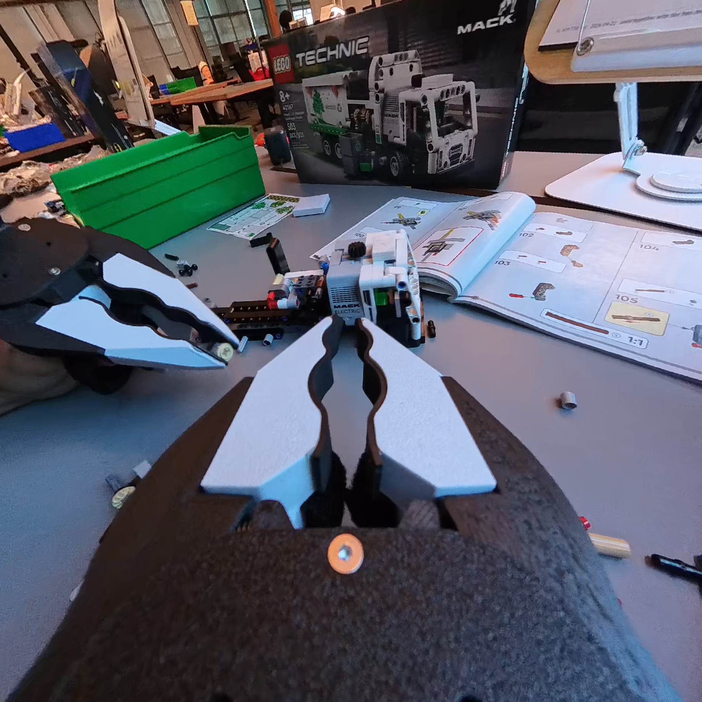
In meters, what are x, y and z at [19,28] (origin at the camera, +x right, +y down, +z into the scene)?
(-4.882, -4.752, 4.343)

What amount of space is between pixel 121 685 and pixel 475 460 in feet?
0.23

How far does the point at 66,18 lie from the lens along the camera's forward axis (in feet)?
15.22

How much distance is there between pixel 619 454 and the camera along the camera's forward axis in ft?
0.52

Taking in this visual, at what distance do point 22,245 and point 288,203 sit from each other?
1.244 ft

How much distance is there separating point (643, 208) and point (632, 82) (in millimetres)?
113

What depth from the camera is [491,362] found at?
0.692ft

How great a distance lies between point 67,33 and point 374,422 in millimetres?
8303

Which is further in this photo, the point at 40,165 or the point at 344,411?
the point at 40,165

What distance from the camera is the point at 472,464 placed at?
6.8cm

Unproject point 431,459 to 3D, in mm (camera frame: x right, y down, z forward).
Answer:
(19, 26, 69)

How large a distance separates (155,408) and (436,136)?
455 millimetres

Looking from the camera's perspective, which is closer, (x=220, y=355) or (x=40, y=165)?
(x=220, y=355)

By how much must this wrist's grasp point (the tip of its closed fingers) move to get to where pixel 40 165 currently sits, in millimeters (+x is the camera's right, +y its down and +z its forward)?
(-1179, -690, 967)

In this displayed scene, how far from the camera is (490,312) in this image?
0.804 ft

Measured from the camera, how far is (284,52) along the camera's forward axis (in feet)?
1.38

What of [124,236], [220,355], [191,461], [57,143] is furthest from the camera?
[57,143]

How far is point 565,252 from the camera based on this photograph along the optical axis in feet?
0.90

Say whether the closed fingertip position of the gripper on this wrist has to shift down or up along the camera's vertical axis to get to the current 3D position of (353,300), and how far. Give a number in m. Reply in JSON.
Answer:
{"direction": "up", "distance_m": 0.020}

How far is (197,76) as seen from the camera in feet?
13.73

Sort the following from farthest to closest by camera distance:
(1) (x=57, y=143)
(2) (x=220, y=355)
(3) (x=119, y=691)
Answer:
(1) (x=57, y=143), (2) (x=220, y=355), (3) (x=119, y=691)

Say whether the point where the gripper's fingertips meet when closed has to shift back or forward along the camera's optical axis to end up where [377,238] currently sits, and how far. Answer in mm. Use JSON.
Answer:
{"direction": "forward", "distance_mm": 65}

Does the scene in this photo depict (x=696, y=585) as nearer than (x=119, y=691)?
No

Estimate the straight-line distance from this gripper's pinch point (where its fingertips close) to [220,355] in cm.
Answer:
9.8

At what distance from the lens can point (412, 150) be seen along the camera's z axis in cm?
42.0

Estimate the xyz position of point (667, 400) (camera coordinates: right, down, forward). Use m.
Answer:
(0.185, 0.029, 0.172)

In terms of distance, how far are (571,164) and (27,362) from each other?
63.2 cm
